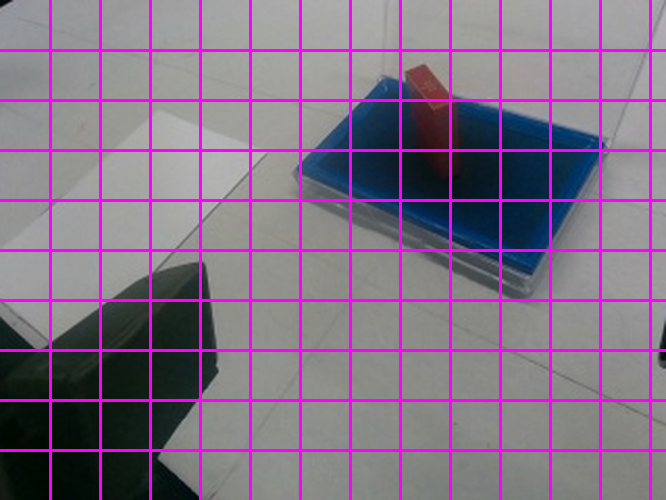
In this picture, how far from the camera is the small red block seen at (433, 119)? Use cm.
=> Measured from the camera, the small red block seen at (433, 119) is 19.2 cm away.
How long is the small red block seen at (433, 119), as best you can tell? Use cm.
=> The physical length of the small red block seen at (433, 119) comes to roughly 5.0 cm.
